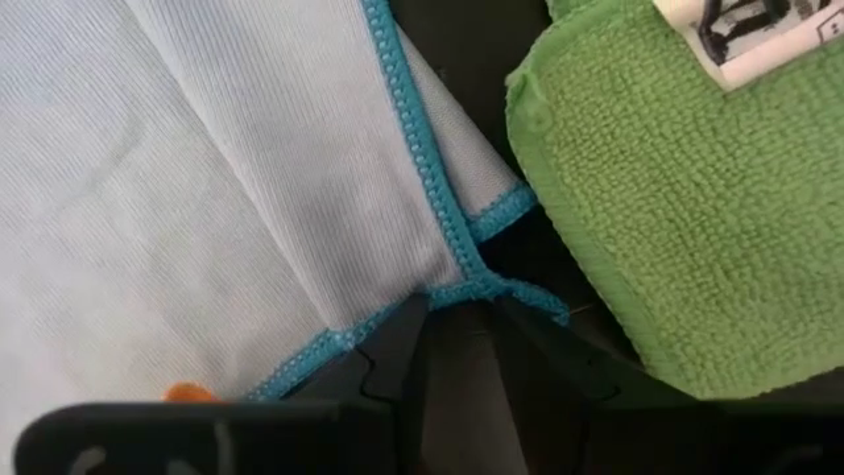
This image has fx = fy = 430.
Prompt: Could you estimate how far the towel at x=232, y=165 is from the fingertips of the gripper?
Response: About 6.7 cm straight-line.

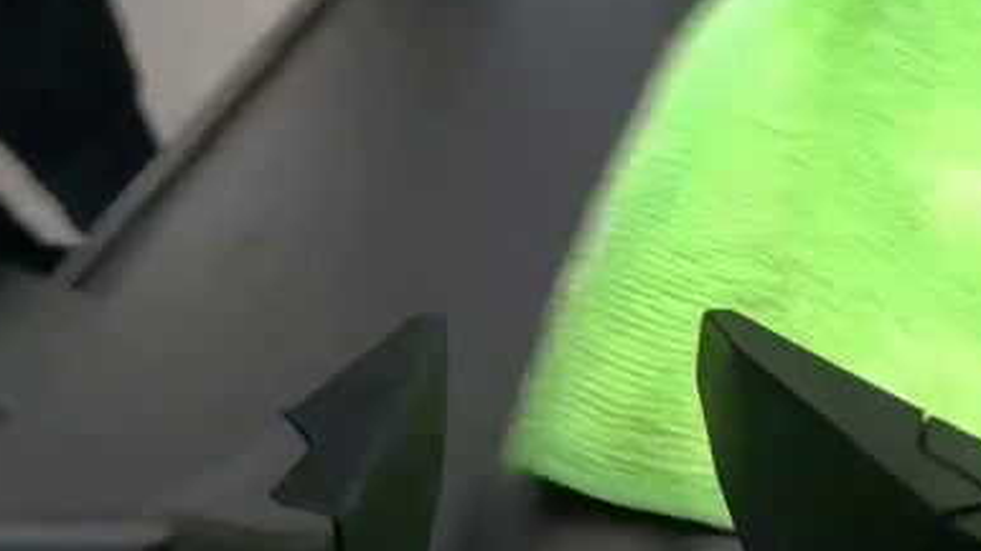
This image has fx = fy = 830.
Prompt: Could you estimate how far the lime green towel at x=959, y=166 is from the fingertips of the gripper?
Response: About 10.4 cm straight-line.

